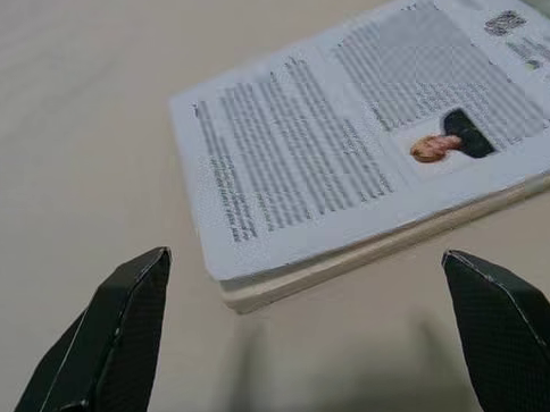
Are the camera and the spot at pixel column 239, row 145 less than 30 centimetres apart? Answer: Yep.
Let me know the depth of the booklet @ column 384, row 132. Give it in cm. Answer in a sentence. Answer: Seen from the camera, the booklet @ column 384, row 132 lies at a depth of 23.1 centimetres.
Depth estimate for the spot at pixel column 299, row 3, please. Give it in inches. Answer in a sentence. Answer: The spot at pixel column 299, row 3 has a depth from the camera of 13.1 inches.
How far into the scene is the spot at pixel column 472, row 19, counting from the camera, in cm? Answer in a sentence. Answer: From where the picture was taken, the spot at pixel column 472, row 19 is about 25.5 centimetres away.
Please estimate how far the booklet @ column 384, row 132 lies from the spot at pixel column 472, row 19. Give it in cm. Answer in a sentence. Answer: As the crow flies, the booklet @ column 384, row 132 to the spot at pixel column 472, row 19 is 8.8 centimetres.
